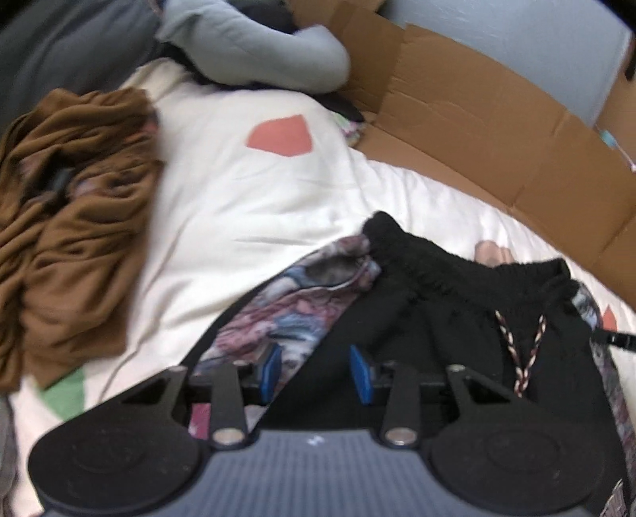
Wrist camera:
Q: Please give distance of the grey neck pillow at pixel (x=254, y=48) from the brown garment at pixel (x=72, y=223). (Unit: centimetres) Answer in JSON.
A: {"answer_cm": 26.2}
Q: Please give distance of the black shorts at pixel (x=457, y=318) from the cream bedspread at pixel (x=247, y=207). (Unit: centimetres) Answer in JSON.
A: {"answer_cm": 19.6}
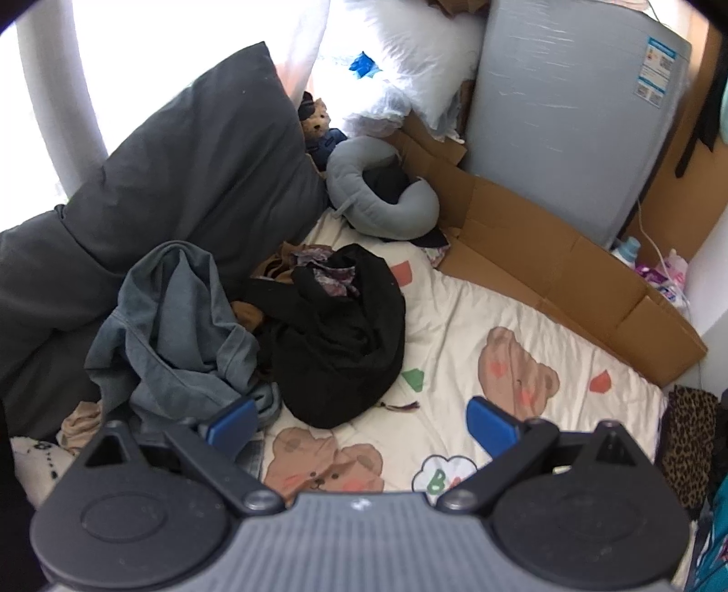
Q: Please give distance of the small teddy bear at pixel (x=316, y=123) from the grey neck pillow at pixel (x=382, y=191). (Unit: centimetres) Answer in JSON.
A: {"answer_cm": 23.2}
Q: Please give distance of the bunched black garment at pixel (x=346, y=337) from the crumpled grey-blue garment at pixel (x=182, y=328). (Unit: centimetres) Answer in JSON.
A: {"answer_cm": 27.7}
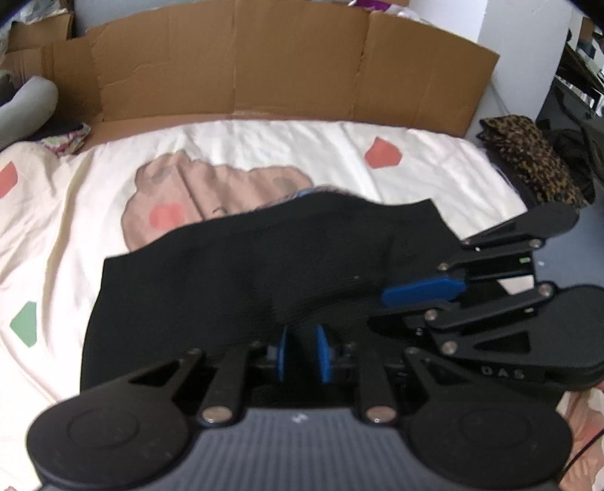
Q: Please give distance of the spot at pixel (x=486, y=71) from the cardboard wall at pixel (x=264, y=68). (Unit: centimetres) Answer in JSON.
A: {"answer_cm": 38.0}
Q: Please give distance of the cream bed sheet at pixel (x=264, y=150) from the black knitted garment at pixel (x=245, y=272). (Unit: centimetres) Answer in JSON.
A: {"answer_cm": 21.1}
